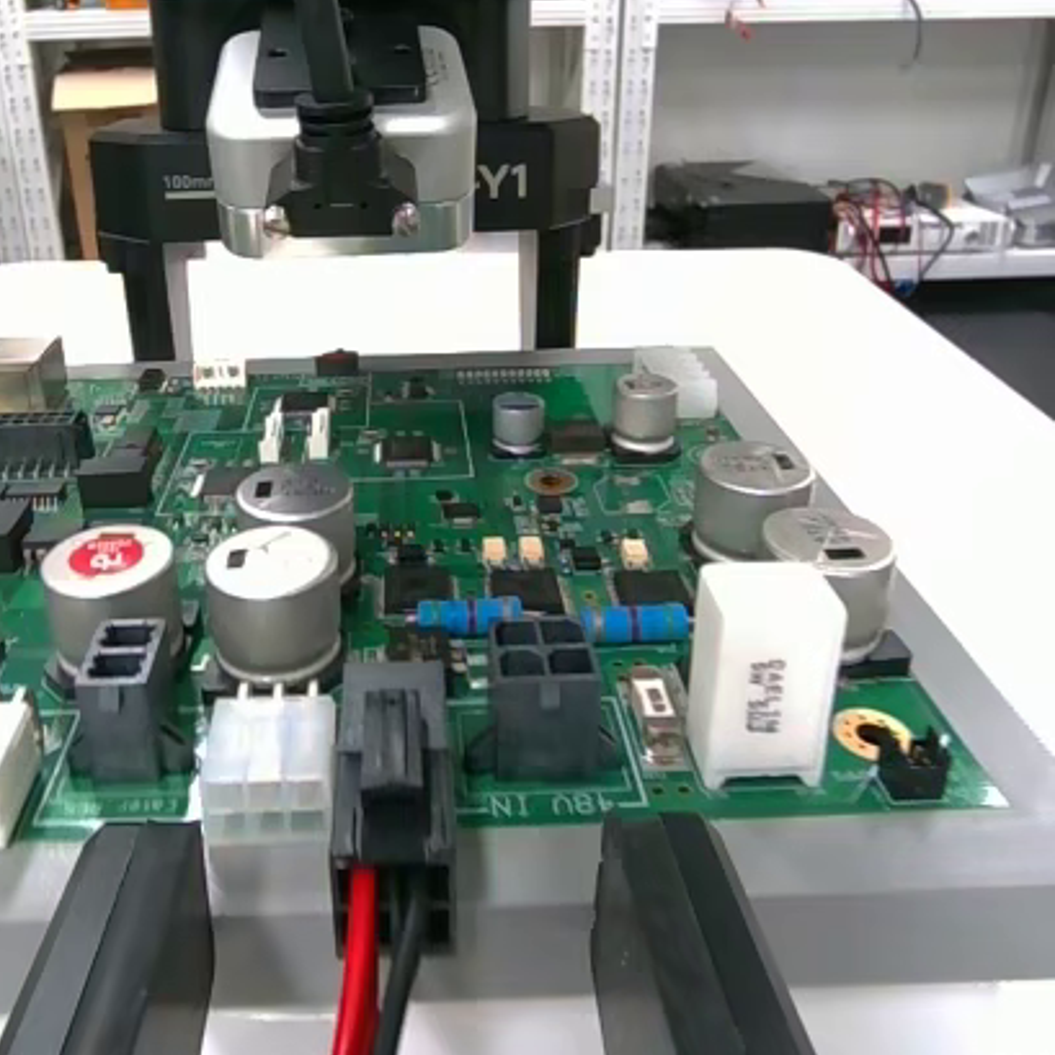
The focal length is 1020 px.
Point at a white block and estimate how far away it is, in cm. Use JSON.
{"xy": [762, 666], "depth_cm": 11.7}
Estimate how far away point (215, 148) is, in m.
0.16
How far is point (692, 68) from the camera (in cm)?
255.1
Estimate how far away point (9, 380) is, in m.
0.22
